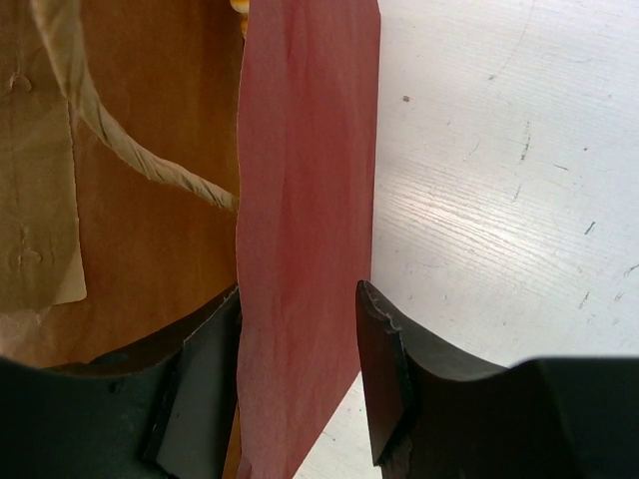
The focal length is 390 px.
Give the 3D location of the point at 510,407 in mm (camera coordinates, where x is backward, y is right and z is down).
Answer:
(-37, 18, 16)

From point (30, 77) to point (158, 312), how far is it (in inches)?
5.37

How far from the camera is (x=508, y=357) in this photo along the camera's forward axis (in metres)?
0.339

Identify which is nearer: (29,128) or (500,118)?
(29,128)

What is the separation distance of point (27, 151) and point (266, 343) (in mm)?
137

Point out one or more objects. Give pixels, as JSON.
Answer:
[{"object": "tan string handle", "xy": [130, 160]}]

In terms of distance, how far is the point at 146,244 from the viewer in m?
0.228

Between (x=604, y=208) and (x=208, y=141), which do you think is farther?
(x=604, y=208)

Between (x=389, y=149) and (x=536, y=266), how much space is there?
164 mm

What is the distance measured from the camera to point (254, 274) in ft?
0.383

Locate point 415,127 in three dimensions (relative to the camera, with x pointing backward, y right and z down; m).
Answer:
(-0.354, 0.087, -0.108)

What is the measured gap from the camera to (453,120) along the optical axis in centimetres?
34.6

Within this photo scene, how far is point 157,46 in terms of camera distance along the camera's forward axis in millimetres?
240

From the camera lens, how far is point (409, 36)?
1.159 feet

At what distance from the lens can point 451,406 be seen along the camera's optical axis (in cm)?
4.7

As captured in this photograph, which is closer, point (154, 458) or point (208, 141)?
point (154, 458)

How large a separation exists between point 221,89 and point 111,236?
0.161 meters

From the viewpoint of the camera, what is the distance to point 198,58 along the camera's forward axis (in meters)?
0.279
